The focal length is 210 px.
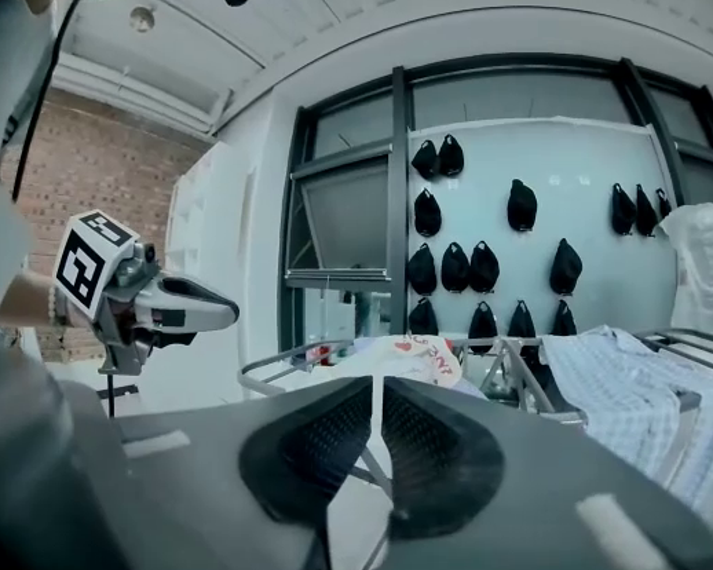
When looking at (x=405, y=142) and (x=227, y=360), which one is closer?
(x=405, y=142)

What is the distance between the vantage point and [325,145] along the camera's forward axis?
5.120 ft

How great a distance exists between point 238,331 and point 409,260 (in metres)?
1.168

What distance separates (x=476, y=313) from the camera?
91.8cm

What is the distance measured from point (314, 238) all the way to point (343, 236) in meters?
0.308

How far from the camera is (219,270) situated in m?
1.142

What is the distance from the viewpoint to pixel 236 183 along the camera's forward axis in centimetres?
116.6

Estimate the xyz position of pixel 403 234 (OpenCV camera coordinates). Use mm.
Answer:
(240, -257, 1023)

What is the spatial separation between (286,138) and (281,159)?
0.203m

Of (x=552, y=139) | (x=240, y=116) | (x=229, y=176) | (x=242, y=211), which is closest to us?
(x=552, y=139)

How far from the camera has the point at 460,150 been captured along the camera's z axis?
0.922 m

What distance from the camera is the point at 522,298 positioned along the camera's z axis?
832 millimetres

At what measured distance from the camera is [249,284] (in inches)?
51.74

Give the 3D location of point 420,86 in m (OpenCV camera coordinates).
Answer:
(0.437, -1.454, 1.107)

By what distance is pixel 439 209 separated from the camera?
0.999 meters

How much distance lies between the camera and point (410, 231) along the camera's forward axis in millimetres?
1100

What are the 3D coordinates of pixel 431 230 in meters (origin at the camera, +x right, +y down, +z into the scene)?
(0.395, -0.288, 1.037)

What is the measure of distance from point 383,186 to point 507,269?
887mm

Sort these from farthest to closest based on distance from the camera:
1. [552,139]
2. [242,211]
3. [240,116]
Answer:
1. [240,116]
2. [242,211]
3. [552,139]

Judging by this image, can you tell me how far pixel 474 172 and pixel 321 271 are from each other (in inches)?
42.54

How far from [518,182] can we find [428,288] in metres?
0.697

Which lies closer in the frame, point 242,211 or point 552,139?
point 552,139
